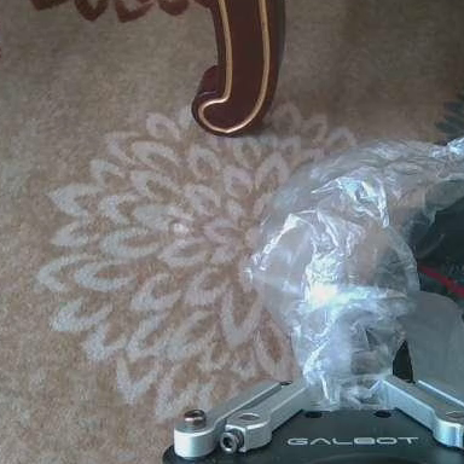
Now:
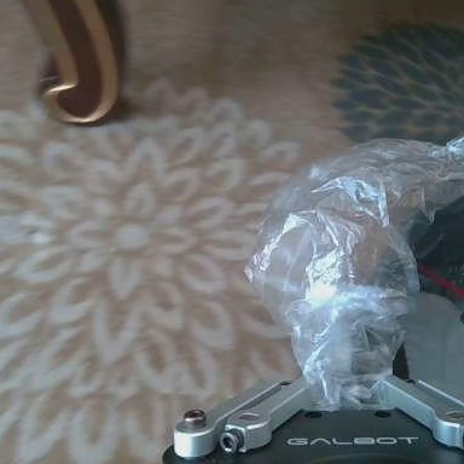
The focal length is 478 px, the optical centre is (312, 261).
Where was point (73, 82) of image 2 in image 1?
[226, 97]
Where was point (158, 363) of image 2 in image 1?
[275, 353]
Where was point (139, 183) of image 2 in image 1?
[267, 192]
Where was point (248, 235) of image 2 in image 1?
hidden
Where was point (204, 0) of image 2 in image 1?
[329, 37]
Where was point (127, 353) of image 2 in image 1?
[249, 340]
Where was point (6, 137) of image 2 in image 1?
[158, 136]
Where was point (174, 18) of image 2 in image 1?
[303, 51]
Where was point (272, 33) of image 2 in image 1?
[386, 74]
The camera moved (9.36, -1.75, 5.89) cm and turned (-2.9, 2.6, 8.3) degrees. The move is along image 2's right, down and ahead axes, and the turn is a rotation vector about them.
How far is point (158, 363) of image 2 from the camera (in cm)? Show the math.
Same point in image 1: (275, 353)
Lens distortion: small
With the camera's turn undone = (275, 353) rotated by (2.9, -2.6, -8.3) degrees = (265, 334)
Disparity in x = 265 - 158 = 107 px
Pixels from centre = 265 - 312 = -47 px
Depth = (focal length * move right - pixels from centre * move ahead) / disparity = (478 * 9.36 - (-47) * 5.89) / 107 = (4474.08 - (-276.83)) / 107 = 4750.91 / 107 = 44.4 cm
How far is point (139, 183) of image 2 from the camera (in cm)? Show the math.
Same point in image 1: (267, 192)
Lens distortion: small
With the camera's turn undone = (267, 192) rotated by (2.9, -2.6, -8.3) degrees = (233, 176)
Disparity in x = 233 - 139 = 94 px
Pixels from centre = 233 - 312 = -79 px
Depth = (focal length * move right - pixels from centre * move ahead) / disparity = (478 * 9.36 - (-79) * 5.89) / 94 = (4474.08 - (-465.31)) / 94 = 4939.39 / 94 = 52.5 cm
